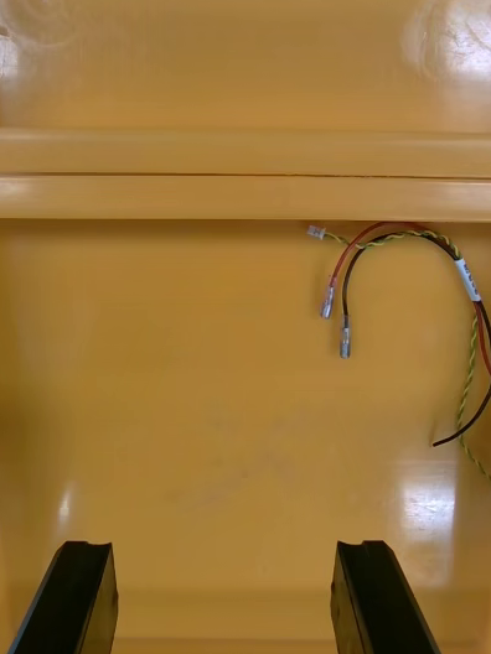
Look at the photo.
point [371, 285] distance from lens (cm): 25.3
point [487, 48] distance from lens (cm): 22.2
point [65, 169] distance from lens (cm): 16.9
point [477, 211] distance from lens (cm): 18.0
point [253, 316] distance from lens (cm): 25.4
